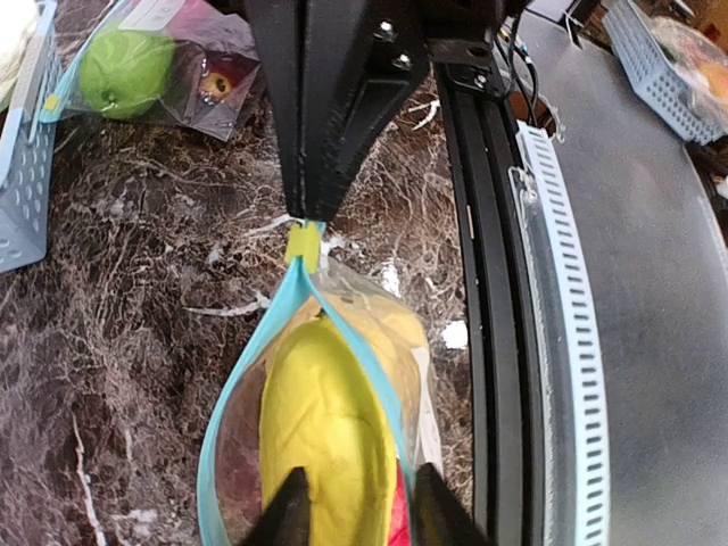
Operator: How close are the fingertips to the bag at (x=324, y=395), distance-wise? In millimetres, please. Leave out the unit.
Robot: 26
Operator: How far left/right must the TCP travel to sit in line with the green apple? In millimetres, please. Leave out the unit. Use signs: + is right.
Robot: -154
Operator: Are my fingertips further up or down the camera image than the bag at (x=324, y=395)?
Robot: down
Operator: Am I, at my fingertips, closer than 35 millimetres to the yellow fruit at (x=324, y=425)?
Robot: yes
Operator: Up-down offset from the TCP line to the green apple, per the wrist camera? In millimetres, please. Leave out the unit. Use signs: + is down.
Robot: -133
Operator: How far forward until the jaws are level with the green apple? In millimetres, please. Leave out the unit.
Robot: 176
